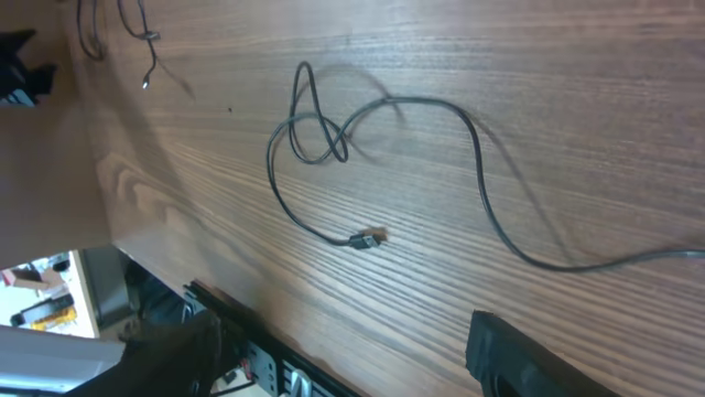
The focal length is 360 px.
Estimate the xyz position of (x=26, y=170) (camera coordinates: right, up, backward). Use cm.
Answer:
(-63.8, 5.5, -70.1)

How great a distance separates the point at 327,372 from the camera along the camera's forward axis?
416 millimetres

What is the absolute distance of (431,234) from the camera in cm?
28.0

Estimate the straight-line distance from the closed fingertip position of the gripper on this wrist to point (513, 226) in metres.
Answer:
0.182

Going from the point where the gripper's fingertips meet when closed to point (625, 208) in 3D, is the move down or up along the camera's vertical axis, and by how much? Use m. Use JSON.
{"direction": "up", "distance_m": 0.029}

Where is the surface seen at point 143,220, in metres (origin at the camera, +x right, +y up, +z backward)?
(-0.389, -0.042, -0.674)

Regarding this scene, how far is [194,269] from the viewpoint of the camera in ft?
1.914

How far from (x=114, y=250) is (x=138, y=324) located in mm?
518

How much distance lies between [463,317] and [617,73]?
19.2cm

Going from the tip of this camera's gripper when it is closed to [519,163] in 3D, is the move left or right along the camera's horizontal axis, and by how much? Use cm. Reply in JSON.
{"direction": "right", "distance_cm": 10.9}

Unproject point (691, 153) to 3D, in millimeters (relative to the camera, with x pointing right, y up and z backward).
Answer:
(169, 22, -174)

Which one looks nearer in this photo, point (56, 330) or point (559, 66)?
point (559, 66)

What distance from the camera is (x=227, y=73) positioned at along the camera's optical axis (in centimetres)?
39.6

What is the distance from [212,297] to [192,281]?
6.8 cm

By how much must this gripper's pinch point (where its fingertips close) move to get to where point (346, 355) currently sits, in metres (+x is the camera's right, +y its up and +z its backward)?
(-0.002, -0.136, -0.291)

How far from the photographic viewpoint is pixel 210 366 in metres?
0.088

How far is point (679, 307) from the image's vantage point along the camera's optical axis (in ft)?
0.632

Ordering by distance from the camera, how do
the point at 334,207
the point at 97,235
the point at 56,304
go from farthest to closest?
the point at 56,304
the point at 97,235
the point at 334,207

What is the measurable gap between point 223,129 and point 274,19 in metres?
0.153

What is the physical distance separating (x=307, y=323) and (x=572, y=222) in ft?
0.996

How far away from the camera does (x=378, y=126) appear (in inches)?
11.28

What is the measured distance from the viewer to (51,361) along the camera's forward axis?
1.207ft

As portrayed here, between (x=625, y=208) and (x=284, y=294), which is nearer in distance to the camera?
(x=625, y=208)

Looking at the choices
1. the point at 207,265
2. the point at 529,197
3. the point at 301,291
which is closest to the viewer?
the point at 529,197

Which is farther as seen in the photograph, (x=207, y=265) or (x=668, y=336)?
(x=207, y=265)

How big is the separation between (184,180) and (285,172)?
0.234 meters

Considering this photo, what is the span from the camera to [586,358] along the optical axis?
22.9 cm
